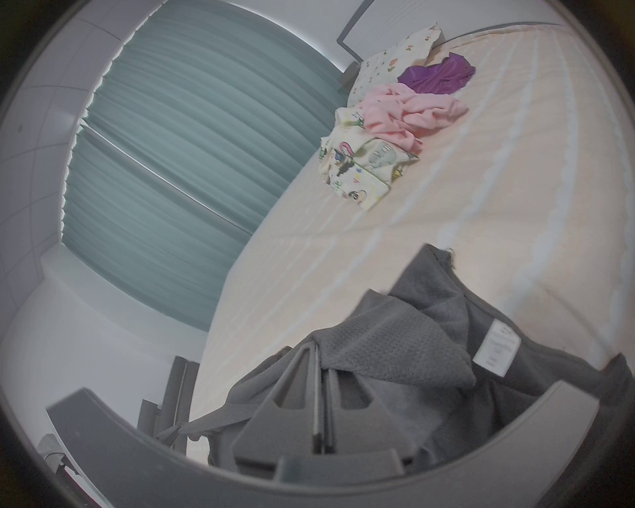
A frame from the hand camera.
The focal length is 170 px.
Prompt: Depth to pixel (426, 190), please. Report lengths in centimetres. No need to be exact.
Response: 18 cm.

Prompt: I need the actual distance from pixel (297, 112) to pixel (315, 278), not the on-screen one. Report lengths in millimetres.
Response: About 1562 mm apart.

